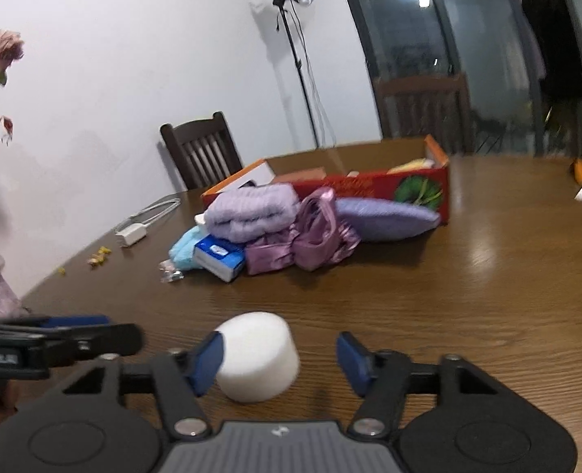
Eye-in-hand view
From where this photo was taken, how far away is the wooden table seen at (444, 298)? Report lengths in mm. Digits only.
216
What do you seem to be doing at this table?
I seem to be reaching towards a white, rounded object, perhaps to pick it up.
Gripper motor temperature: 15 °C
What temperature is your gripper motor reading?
My gripper motor is reading 15 °C.
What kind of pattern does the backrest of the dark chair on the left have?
Vertical slats
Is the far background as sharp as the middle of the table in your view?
No, the far background looks blurrier than the middle of the table.
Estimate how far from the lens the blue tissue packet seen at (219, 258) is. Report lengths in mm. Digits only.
315
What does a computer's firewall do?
It filters network traffic, blocking connections that its rules don't allow.
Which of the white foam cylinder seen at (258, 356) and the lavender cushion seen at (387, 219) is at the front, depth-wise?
white foam cylinder
